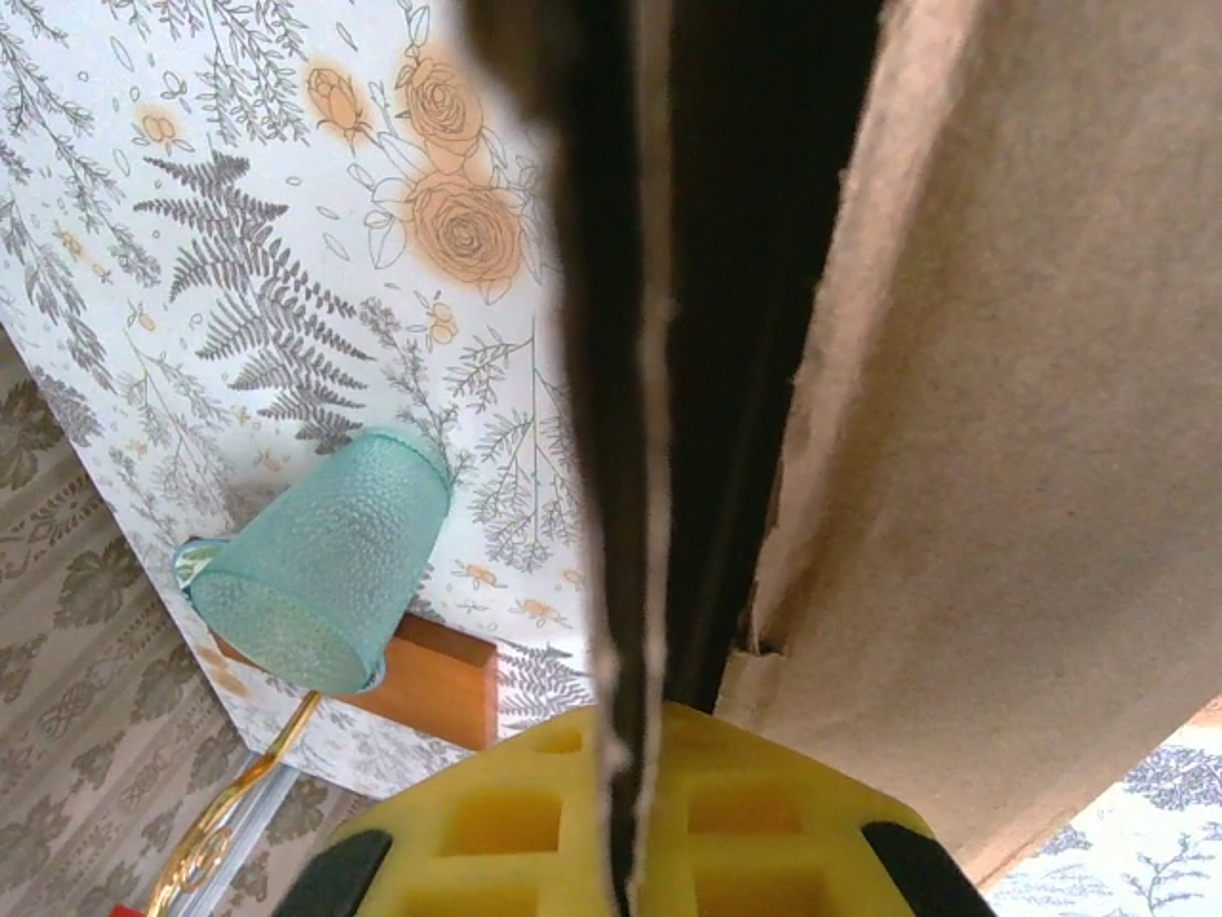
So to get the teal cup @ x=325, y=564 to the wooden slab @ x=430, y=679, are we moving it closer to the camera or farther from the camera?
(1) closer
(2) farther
2
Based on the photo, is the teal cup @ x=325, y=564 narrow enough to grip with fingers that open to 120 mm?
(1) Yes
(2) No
1
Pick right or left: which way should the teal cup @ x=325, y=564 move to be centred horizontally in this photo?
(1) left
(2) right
2
